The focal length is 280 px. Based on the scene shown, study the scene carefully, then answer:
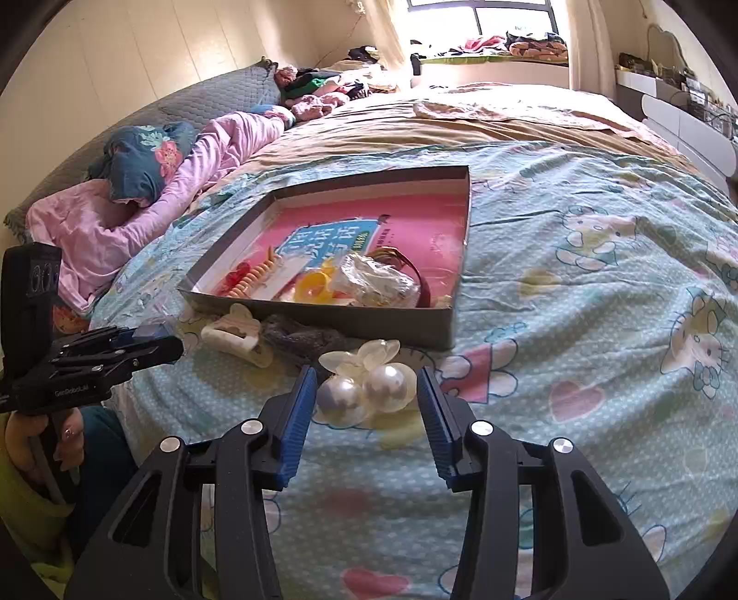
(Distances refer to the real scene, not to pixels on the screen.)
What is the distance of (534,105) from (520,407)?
97.8 centimetres

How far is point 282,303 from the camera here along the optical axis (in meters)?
0.20

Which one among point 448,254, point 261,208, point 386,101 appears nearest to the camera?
point 448,254

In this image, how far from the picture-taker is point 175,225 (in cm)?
60.9

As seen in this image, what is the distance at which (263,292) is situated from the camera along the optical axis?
0.878 ft

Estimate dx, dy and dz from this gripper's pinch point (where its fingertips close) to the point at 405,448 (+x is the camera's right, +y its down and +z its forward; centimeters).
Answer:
(2.1, 4.4, 1.3)

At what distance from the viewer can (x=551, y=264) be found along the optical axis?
0.657ft

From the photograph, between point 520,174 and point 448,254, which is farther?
point 520,174

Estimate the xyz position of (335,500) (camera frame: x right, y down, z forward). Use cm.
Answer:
(-1.7, 10.7, 12.7)

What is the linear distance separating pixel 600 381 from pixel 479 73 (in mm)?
2897

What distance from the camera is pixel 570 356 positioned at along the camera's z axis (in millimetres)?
145

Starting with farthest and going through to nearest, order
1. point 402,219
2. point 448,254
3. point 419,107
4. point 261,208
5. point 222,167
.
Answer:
point 222,167
point 419,107
point 261,208
point 402,219
point 448,254

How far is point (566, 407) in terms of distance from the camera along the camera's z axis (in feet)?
0.41

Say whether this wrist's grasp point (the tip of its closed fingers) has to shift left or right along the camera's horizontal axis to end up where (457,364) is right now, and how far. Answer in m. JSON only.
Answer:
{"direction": "right", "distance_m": 0.056}

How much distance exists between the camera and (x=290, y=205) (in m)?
0.42

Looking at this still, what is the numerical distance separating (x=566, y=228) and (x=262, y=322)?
11.61 inches

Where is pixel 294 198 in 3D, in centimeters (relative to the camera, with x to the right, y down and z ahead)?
(-11.3, -16.4, 41.1)

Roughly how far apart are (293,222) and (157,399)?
0.947ft

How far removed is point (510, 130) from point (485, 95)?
2.168ft

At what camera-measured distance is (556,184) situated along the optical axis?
27.5cm

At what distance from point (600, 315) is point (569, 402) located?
0.07m

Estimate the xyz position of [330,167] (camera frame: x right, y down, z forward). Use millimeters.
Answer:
(-76, -287, 548)

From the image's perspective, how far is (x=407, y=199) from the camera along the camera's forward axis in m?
0.34

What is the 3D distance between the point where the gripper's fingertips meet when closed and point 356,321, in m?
0.06

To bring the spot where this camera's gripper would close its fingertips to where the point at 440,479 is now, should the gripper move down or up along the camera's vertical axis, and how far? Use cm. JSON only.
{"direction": "down", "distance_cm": 5.4}

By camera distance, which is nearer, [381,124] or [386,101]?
[381,124]

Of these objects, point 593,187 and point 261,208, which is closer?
point 593,187
